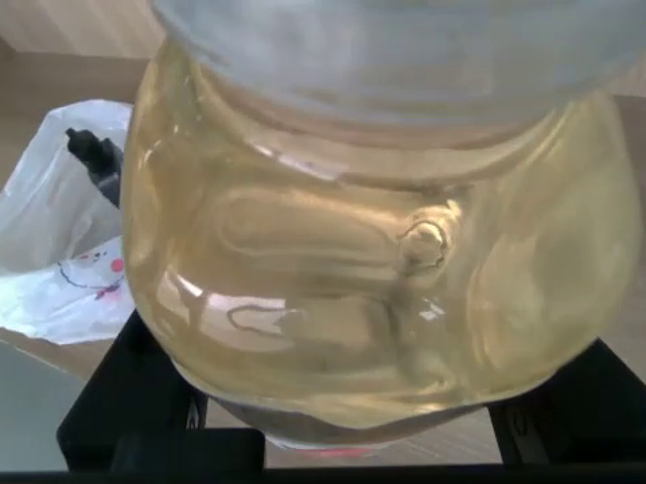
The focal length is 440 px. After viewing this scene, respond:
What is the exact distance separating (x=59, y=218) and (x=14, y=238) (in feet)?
0.19

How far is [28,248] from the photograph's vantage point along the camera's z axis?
0.53m

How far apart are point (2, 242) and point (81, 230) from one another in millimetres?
89

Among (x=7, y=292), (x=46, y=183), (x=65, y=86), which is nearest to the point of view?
(x=7, y=292)

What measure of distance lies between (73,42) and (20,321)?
531 mm

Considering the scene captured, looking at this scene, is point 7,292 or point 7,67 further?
point 7,67

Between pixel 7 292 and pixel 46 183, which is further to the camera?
pixel 46 183

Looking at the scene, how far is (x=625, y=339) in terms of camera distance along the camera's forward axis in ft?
1.26

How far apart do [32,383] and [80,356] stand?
1054 millimetres

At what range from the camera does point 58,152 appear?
1.797 feet

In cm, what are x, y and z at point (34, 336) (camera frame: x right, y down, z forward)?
(-32.3, 10.6, 46.7)

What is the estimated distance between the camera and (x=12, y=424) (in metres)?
1.22

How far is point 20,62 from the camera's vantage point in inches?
31.25

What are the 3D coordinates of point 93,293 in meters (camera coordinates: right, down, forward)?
(-0.238, 0.054, 0.438)

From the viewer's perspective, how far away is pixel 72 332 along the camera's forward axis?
464 millimetres

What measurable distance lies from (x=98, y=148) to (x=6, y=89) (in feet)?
1.62

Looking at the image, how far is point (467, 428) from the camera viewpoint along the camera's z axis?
1.228 feet

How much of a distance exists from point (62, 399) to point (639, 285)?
4.606ft

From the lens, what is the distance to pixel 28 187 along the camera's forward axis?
529 millimetres

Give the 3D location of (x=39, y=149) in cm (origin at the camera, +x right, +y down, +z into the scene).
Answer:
(-36.4, -11.9, 53.7)

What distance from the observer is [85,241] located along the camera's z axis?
21.37 inches

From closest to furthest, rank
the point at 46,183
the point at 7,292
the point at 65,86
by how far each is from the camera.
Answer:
the point at 7,292
the point at 46,183
the point at 65,86
